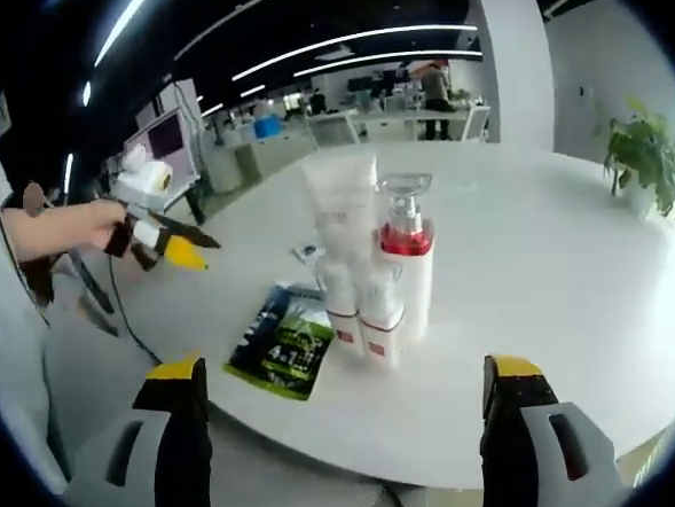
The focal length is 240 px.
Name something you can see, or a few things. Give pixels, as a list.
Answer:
- desk [577, 278]

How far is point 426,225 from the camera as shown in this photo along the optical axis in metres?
0.170

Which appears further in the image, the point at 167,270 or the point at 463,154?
the point at 463,154

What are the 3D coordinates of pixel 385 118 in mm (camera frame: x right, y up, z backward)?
(474, 1351, -2132)

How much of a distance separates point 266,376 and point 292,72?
570.8 cm

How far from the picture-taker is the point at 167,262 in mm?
518

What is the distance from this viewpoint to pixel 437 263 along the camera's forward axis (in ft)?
1.070

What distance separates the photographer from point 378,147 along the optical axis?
102.1cm

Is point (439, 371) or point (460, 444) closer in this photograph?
point (460, 444)

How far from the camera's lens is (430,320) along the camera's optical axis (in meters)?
0.252

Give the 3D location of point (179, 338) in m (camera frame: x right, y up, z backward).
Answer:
(-0.242, -0.129, -0.297)

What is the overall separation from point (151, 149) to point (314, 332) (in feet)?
2.676

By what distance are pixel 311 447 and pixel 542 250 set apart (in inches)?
16.36

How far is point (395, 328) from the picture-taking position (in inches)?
6.47

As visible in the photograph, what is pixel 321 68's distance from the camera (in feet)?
13.262

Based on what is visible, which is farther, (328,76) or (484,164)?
(328,76)

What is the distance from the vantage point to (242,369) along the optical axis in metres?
0.241

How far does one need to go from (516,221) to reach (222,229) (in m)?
0.677
